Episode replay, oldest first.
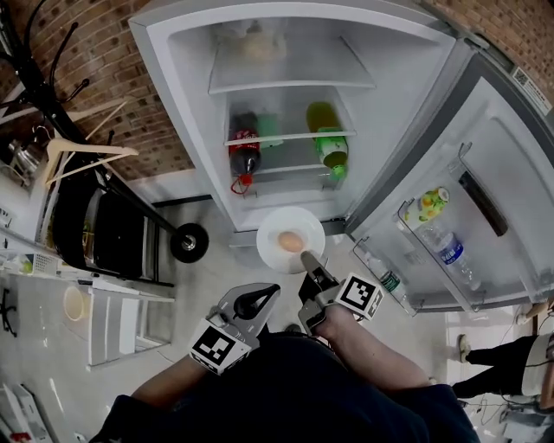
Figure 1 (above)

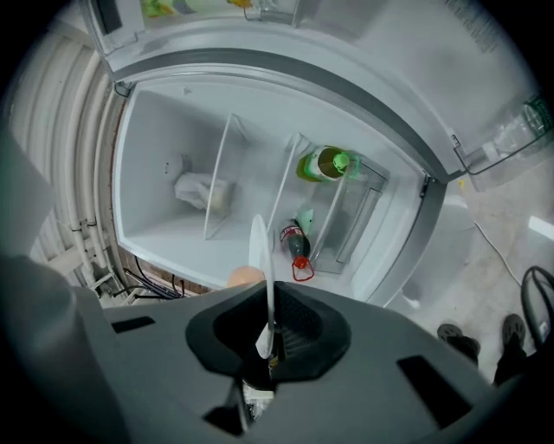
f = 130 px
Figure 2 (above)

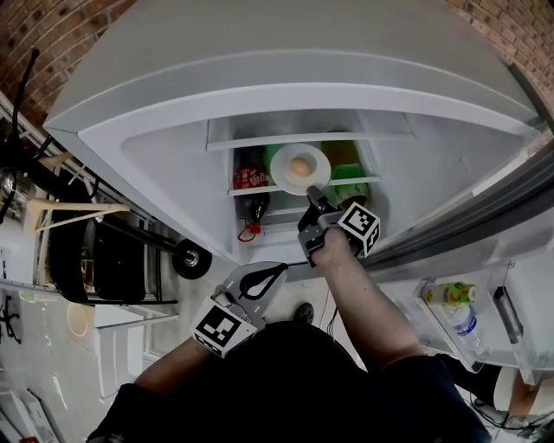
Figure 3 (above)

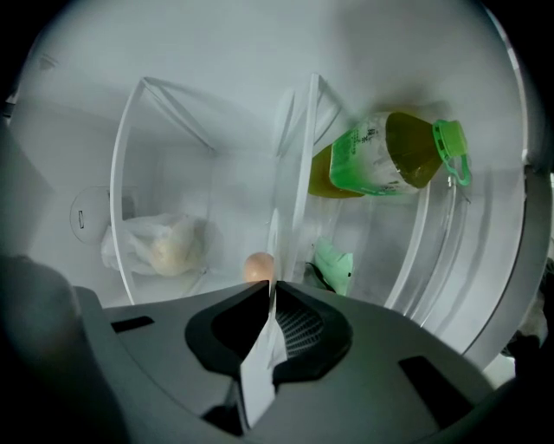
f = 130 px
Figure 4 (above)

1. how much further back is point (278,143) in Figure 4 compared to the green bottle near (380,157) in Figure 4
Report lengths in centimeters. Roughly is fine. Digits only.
18
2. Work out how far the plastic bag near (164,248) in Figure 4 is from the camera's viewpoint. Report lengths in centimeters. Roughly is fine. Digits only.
22
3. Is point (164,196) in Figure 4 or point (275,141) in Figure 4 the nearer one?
point (275,141) in Figure 4
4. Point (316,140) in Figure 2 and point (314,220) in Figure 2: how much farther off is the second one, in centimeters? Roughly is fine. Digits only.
26
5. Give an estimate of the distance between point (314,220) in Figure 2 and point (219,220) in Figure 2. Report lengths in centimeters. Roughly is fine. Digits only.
44
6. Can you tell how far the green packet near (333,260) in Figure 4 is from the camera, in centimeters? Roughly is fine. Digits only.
28
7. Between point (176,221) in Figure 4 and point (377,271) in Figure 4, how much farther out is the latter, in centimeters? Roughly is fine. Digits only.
7
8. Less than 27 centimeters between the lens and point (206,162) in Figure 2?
Nope.
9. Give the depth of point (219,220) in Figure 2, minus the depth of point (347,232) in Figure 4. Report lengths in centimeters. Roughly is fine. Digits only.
17
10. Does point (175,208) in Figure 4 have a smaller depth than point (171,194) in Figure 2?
Yep.
